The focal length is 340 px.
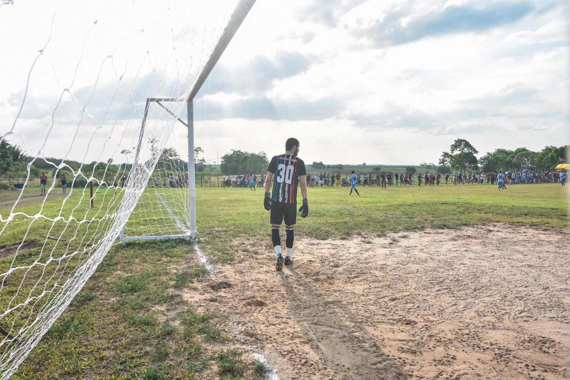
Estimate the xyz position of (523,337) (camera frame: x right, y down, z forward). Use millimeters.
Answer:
(2180, 1343, 3105)

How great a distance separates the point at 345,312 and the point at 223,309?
134 centimetres

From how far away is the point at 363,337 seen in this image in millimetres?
3154

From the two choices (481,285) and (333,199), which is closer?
(481,285)

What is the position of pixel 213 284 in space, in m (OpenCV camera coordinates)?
(-0.96, 1.27, 4.55)

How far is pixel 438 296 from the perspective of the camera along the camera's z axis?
4109 mm

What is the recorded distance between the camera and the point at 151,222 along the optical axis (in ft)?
33.3

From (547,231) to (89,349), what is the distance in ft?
32.1

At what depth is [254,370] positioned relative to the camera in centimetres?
262

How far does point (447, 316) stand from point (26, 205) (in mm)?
17599

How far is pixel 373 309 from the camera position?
3.77m

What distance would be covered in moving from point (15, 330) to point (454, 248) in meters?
6.76

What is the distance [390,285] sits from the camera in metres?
4.50

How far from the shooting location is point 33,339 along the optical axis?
119 inches

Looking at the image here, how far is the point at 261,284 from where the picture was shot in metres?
4.60

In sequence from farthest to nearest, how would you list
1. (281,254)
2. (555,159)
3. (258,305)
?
(555,159), (281,254), (258,305)

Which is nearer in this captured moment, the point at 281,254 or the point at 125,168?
the point at 281,254

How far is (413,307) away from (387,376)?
140 centimetres

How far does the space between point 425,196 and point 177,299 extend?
60.8 ft

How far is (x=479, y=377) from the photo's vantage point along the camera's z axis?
2.54 meters

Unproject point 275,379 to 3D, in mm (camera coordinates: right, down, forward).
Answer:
(-73, 1411, 2537)

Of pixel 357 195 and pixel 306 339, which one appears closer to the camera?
pixel 306 339

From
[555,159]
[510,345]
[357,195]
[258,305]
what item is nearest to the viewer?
[510,345]
